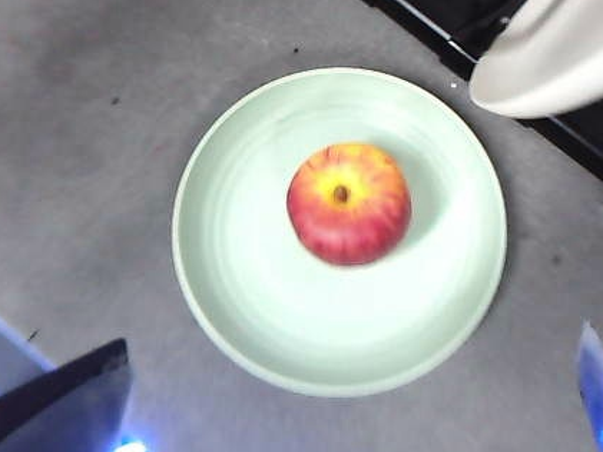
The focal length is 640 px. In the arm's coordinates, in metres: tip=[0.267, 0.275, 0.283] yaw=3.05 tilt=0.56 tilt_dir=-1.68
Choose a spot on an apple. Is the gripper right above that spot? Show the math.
Apple: at (348, 200)
Going straight down, the gripper lands at: (352, 356)
Offset right in the picture ≈ -0.003 m
Offset up in the picture ≈ 0.080 m
Picture right, in the arm's axes = (cos(yaw), sin(yaw)) = (cos(3.05), sin(3.05)) = (-0.996, 0.091)
Picture up, in the arm's axes = (-sin(yaw), cos(yaw)) = (-0.091, -0.996)
Move = offset right × picture right + offset up × picture up = -0.003 × (-0.996, 0.091) + 0.080 × (-0.091, -0.996) = (-0.004, -0.080) m
Goal = tip + move = (0.267, 0.275) + (-0.004, -0.080) = (0.263, 0.195) m
Distance to move = √((-0.004)² + (-0.080)²) = 0.080 m
Lined up (within 0.02 m)? 0.080 ≥ 0.02, so no
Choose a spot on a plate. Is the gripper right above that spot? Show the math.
Plate: at (317, 328)
Going straight down, the gripper lands at: (352, 356)
Offset right in the picture ≈ -0.022 m
Offset up in the picture ≈ 0.016 m
Picture right, in the arm's axes = (cos(yaw), sin(yaw)) = (cos(3.05), sin(3.05)) = (-0.996, 0.091)
Picture up, in the arm's axes = (-sin(yaw), cos(yaw)) = (-0.091, -0.996)
Move = offset right × picture right + offset up × picture up = -0.022 × (-0.996, 0.091) + 0.016 × (-0.091, -0.996) = (0.020, -0.018) m
Goal = tip + move = (0.267, 0.275) + (0.020, -0.018) = (0.287, 0.257) m
Distance to move = √(0.020² + (-0.018)²) = 0.027 m
Lined up (within 0.02 m)? 0.027 ≥ 0.02, so no
